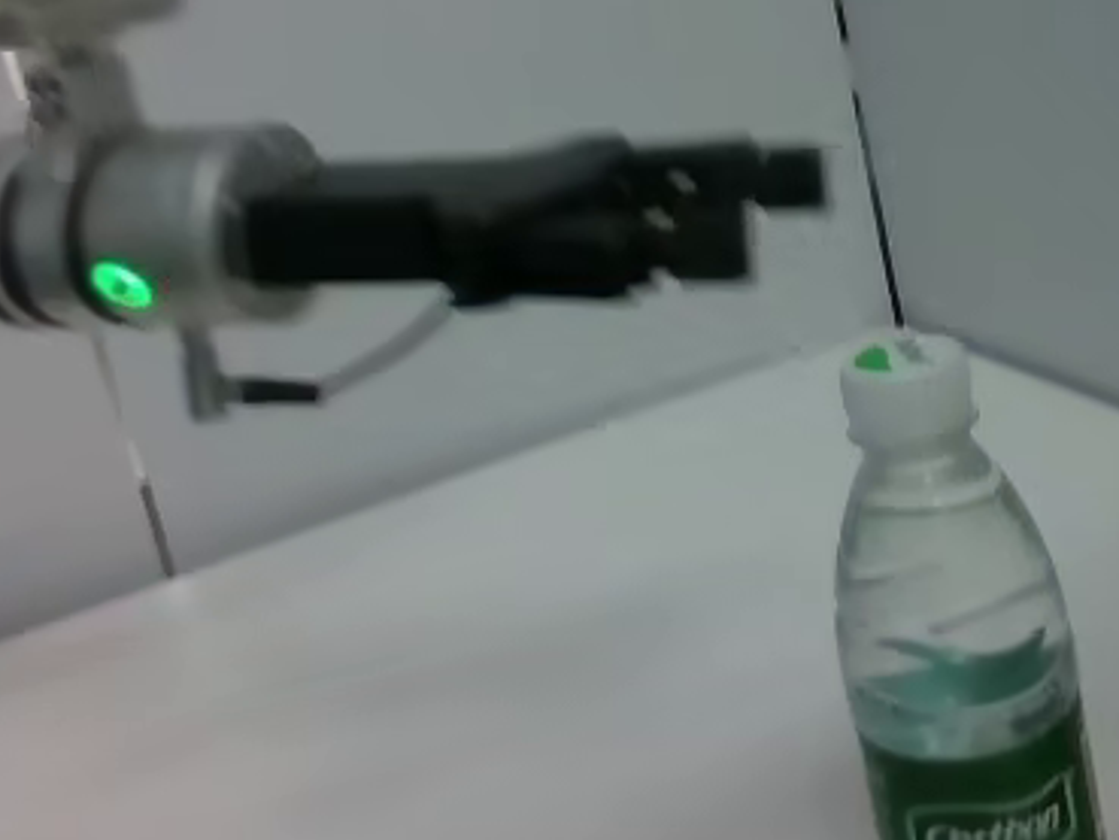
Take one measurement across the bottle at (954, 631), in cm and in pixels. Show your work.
Actual span ≈ 5.7 cm
Edges: (838, 651), (1065, 613)
Apparent span = sqrt((1065 - 838)^2 + (651 - 613)^2) = 230 px
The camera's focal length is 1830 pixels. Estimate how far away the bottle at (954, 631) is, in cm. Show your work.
Depth = focal length * actual span / apparent span = 1830 * 5.7 / 230 = 45.4 cm
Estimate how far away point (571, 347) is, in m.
0.95
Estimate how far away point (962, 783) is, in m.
0.45
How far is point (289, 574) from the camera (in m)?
0.85
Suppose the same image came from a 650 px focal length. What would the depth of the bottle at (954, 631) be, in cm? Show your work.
Depth = focal length * actual span / apparent span = 650 * 5.7 / 230 = 16.1 cm
